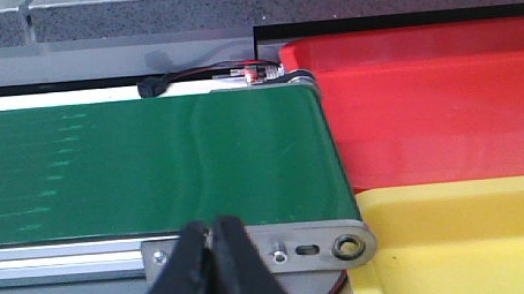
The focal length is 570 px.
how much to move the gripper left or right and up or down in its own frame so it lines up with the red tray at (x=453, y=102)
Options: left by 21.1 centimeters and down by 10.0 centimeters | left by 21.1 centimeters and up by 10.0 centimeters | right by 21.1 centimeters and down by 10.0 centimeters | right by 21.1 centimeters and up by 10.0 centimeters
right by 21.1 centimeters and down by 10.0 centimeters
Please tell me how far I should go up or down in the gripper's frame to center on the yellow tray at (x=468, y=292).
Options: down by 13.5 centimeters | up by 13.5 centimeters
down by 13.5 centimeters
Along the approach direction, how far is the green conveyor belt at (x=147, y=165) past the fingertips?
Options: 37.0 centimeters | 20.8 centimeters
20.8 centimeters
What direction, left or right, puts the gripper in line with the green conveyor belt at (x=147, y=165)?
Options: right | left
left
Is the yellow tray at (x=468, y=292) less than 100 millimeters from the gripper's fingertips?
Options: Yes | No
No
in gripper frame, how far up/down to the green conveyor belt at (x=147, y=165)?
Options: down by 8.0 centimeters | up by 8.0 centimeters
down by 8.0 centimeters
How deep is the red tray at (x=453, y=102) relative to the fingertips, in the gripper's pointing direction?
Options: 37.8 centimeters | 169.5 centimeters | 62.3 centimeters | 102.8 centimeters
37.8 centimeters
